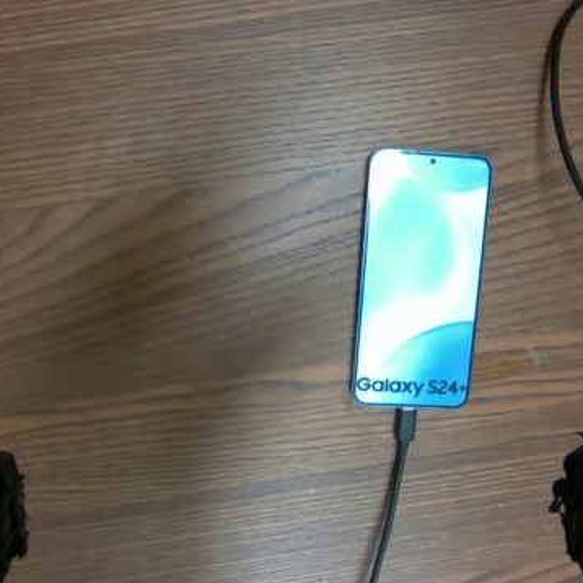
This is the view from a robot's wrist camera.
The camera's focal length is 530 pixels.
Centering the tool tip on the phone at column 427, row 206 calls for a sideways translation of 9.1 cm right.
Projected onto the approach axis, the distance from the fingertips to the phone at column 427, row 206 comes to 24.1 cm.
